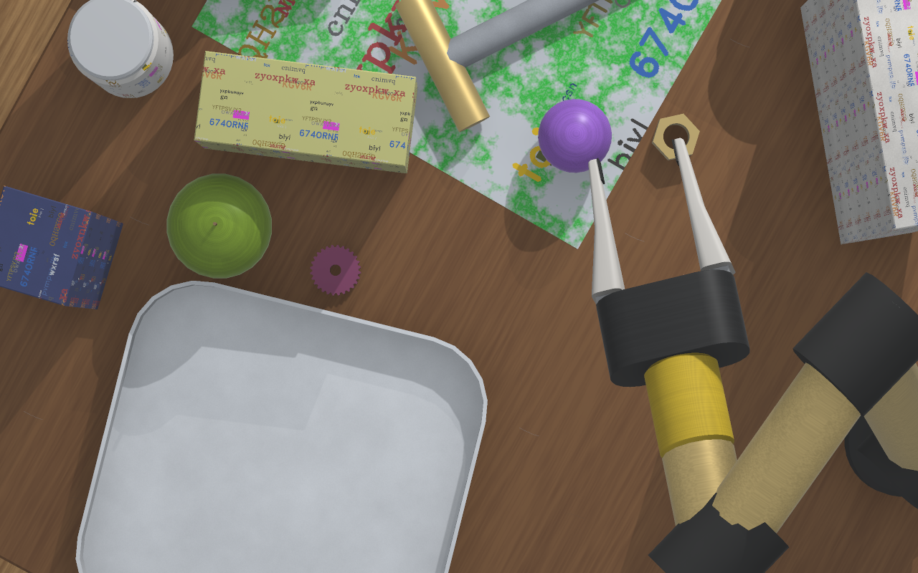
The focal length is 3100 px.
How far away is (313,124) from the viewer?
2.310m

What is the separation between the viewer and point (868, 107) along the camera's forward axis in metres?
2.136

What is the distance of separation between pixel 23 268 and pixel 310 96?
26.1 centimetres

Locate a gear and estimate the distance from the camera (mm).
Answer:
(330, 261), 2399 mm

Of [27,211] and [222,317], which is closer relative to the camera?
[27,211]

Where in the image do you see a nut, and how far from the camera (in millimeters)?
(679,122), 2391 millimeters

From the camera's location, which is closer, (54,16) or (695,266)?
(695,266)

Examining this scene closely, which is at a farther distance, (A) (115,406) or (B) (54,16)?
(B) (54,16)

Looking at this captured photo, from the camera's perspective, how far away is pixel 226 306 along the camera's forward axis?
240.3 cm

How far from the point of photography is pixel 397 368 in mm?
2402

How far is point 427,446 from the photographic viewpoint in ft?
7.875

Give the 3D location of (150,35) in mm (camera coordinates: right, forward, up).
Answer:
(-225, 2265, 184)

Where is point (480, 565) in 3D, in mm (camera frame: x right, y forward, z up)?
(16, 2401, -217)

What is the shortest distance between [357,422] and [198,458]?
0.127m

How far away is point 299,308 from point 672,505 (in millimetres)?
453

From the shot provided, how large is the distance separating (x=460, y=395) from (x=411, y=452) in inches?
2.30

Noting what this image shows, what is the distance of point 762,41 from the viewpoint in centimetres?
241.0

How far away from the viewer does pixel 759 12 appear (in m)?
2.410

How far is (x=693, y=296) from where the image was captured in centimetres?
208.3
